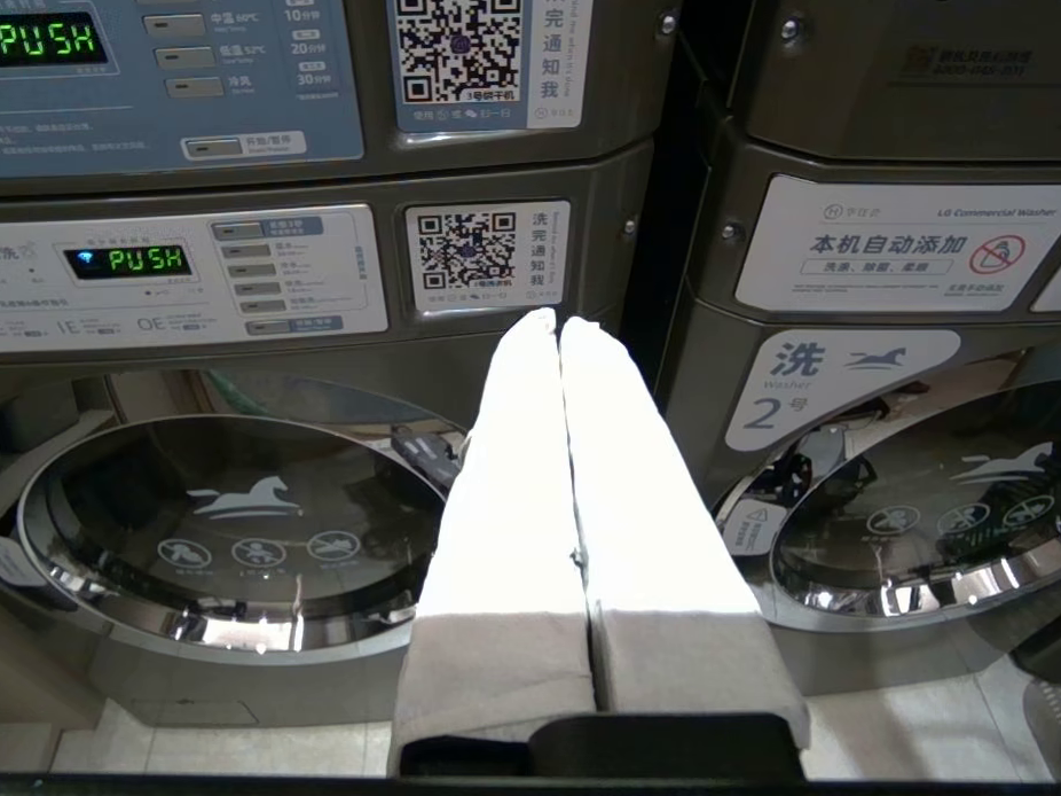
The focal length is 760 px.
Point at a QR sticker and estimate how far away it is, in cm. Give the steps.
Pixel: (460, 17)
Edge pixels: (397, 42), (521, 42)
Span in the image = 521 - 397 = 124 px
Physical span ≈ 6.2 cm
Depth = focal length × physical span / span in the image = 760 × 6.2 / 124 = 38.0 cm
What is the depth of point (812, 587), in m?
0.882
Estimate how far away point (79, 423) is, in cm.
59.3
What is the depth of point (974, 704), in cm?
119.7
